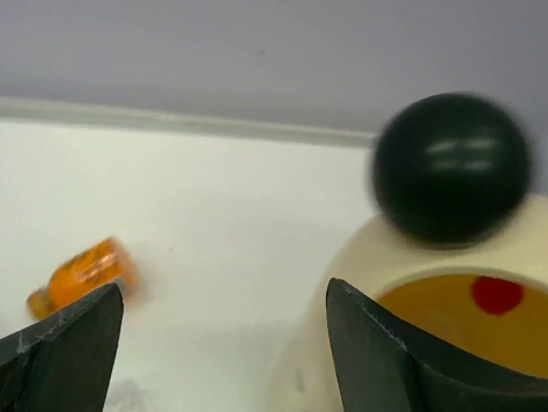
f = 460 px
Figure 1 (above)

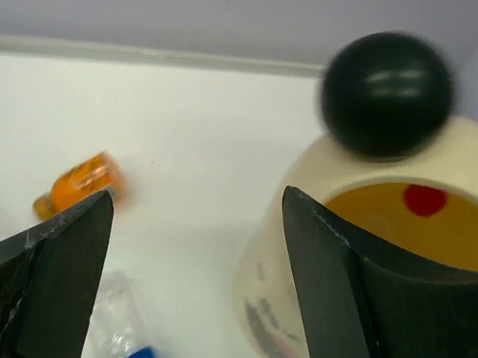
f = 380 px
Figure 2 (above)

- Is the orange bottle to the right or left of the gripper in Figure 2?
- left
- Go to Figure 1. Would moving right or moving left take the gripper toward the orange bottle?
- left
